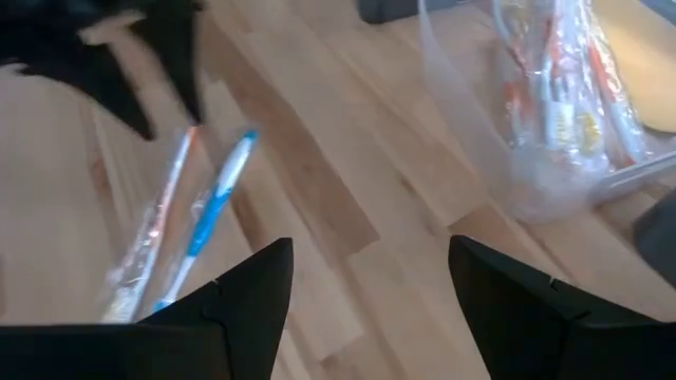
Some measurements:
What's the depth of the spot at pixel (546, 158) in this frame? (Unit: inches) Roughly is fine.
The depth is 8 in.
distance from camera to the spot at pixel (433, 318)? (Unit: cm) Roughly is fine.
Maybe 22 cm.
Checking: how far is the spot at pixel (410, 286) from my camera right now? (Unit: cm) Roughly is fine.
It's 23 cm away.
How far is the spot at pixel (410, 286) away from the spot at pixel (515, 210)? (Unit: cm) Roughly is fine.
Straight line: 9 cm.
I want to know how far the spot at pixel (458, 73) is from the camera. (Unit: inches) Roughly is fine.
It's 12 in away.
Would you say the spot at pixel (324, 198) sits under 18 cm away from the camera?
No
